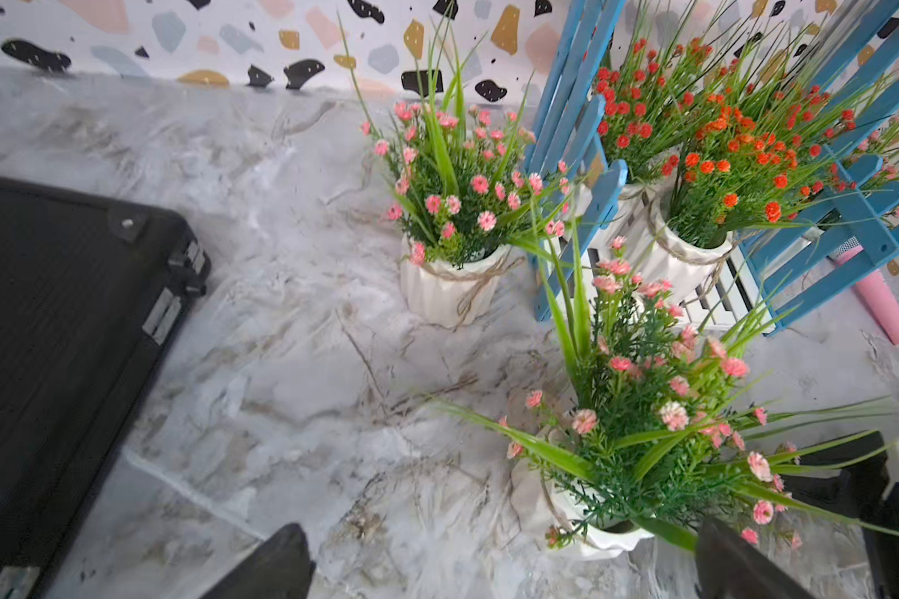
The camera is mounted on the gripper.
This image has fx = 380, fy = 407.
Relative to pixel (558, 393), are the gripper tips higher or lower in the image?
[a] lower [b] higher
a
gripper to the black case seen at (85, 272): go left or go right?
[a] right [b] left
b
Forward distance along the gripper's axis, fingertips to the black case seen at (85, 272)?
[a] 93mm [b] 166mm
b
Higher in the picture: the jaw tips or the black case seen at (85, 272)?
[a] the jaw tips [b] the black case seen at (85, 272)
b
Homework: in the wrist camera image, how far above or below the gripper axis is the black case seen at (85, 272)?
5mm up
